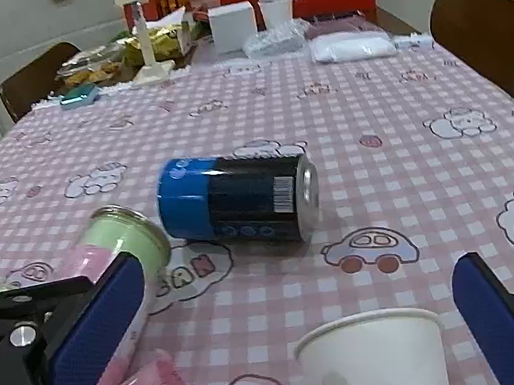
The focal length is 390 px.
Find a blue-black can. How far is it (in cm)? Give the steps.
Location: (209, 199)
Endpoints: (238, 158), (238, 238)
Size in pixels = 238 - 158 = 80 px
Physical size ~ 5.7 cm
Distance from the camera = focal length * physical size / size in pixels = 390 * 5.7 / 80 = 27.8 cm
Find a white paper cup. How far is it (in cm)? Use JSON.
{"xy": [376, 371], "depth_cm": 13.2}
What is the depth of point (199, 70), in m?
0.689
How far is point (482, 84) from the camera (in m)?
0.489
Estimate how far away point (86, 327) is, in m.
0.075
